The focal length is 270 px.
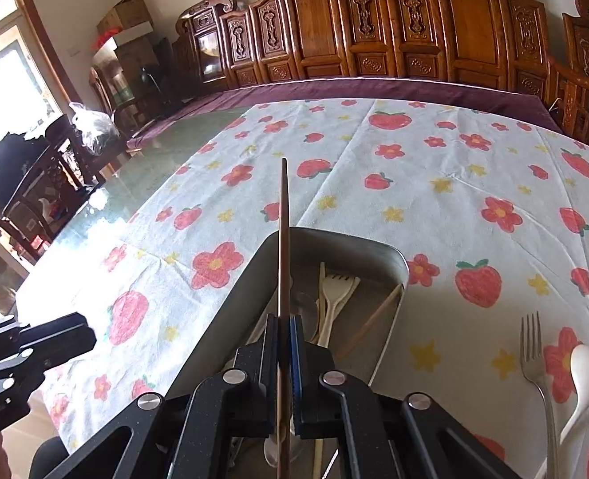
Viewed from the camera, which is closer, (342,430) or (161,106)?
(342,430)

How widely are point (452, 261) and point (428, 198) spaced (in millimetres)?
93

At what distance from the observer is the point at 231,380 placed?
7.3 cm

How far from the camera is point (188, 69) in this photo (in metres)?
1.465

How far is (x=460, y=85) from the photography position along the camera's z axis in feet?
2.608

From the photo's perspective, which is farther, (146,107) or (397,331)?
(146,107)

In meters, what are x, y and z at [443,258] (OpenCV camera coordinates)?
(0.144, 0.017, 0.235)

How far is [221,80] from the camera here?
1408 millimetres

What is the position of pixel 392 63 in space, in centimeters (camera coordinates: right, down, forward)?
(41.9, -75.2, 93.4)

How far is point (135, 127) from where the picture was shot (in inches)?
54.33

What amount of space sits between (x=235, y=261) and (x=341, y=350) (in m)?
0.161

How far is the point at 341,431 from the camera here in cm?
6.1

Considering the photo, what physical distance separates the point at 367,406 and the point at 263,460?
156 millimetres

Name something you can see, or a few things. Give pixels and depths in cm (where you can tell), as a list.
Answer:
- desk (440, 169): 32.2 cm
- metal tray (236, 294): 20.8 cm
- brown chopstick (284, 240)

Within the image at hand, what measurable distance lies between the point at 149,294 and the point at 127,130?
1524 mm

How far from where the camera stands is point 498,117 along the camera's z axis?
39.4 centimetres

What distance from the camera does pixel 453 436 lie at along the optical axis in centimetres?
4.8

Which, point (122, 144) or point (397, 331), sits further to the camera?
point (122, 144)
